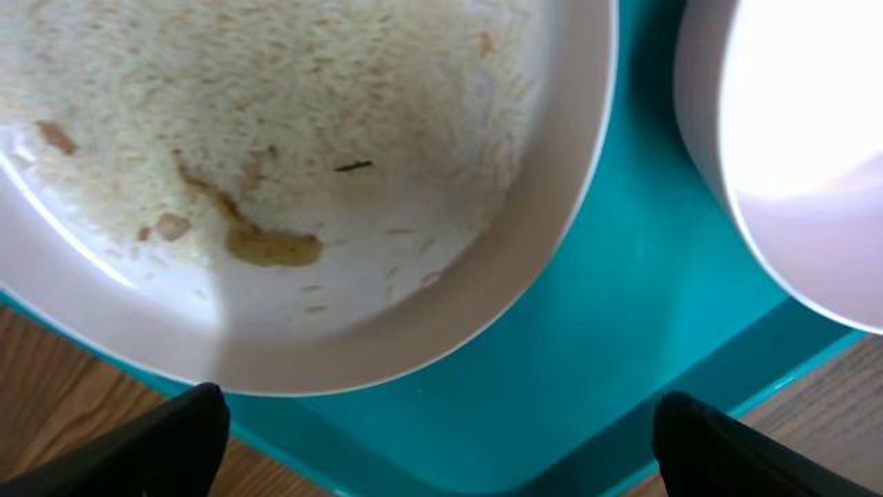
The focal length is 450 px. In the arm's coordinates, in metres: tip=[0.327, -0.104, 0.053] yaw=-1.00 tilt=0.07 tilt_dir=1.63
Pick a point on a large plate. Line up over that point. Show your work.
Large plate: pixel (458, 267)
Going straight down, the gripper lands at: (450, 284)
Gap right in the image: about 0.003 m
Gap up in the image: about 0.005 m
Image right, in the arm's axes = (cos(yaw), sin(yaw)) = (cos(-1.00), sin(-1.00)) = (0.540, -0.841)
Image up, in the arm's axes = (-sin(yaw), cos(yaw)) = (0.841, 0.540)
Move = gap right * image right + gap up * image up = 0.003 * (0.540, -0.841) + 0.005 * (0.841, 0.540) = (0.006, 0.000) m
Target = tip + move = (0.327, -0.104) + (0.006, 0.000) = (0.333, -0.104) m
Distance to move = sqrt(0.006^2 + 0.000^2) = 0.006 m
Already lined up (within 0.02 m)? 0.006 < 0.02, so yes
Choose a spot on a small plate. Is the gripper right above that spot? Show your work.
Small plate: pixel (814, 152)
Going straight down, the gripper lands at: (450, 284)
Gap right in the image: about 0.104 m
Gap up in the image: about 0.044 m
Image right, in the arm's axes = (cos(yaw), sin(yaw)) = (cos(-1.00), sin(-1.00)) = (0.540, -0.841)
Image up, in the arm's axes = (-sin(yaw), cos(yaw)) = (0.841, 0.540)
Move = gap right * image right + gap up * image up = 0.104 * (0.540, -0.841) + 0.044 * (0.841, 0.540) = (0.093, -0.064) m
Target = tip + move = (0.327, -0.104) + (0.093, -0.064) = (0.420, -0.168) m
Distance to move = sqrt(0.093^2 + (-0.064)^2) = 0.113 m
Lined up (within 0.02 m)? 0.113 >= 0.02, so no
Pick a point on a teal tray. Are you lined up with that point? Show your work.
Teal tray: pixel (580, 373)
Going straight down, the gripper lands at: (450, 284)
Gap right in the image: about 0.049 m
Gap up in the image: about -0.040 m
Image right, in the arm's axes = (cos(yaw), sin(yaw)) = (cos(-1.00), sin(-1.00)) = (0.540, -0.841)
Image up, in the arm's axes = (-sin(yaw), cos(yaw)) = (0.841, 0.540)
Move = gap right * image right + gap up * image up = 0.049 * (0.540, -0.841) + (-0.040) * (0.841, 0.540) = (-0.007, -0.063) m
Target = tip + move = (0.327, -0.104) + (-0.007, -0.063) = (0.320, -0.167) m
Distance to move = sqrt((-0.007)^2 + (-0.063)^2) = 0.063 m
Lined up (within 0.02 m)? 0.063 >= 0.02, so no
